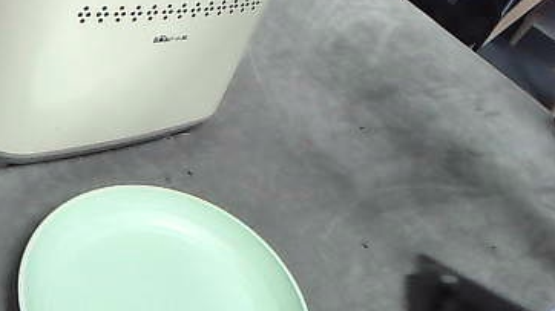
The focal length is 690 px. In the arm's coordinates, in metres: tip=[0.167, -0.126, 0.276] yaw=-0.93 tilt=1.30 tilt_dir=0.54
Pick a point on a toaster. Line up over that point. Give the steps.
Toaster: pixel (65, 43)
Going straight down, the gripper lands: below the image
Offset right in the image ≈ -0.041 m
Offset up in the image ≈ 0.305 m
Image right, in the arm's axes = (cos(yaw), sin(yaw)) = (cos(-0.93), sin(-0.93)) = (0.598, -0.802)
Image up, in the arm's axes = (-sin(yaw), cos(yaw)) = (0.802, 0.598)
Move = offset right * image right + offset up * image up = -0.041 * (0.598, -0.802) + 0.305 * (0.802, 0.598) = (0.220, 0.215) m
Goal = tip + move = (0.167, -0.126) + (0.220, 0.215) = (0.387, 0.089) m
Distance to move = sqrt(0.220^2 + 0.215^2) = 0.308 m
Already lined up (within 0.02 m)? 0.308 >= 0.02, so no
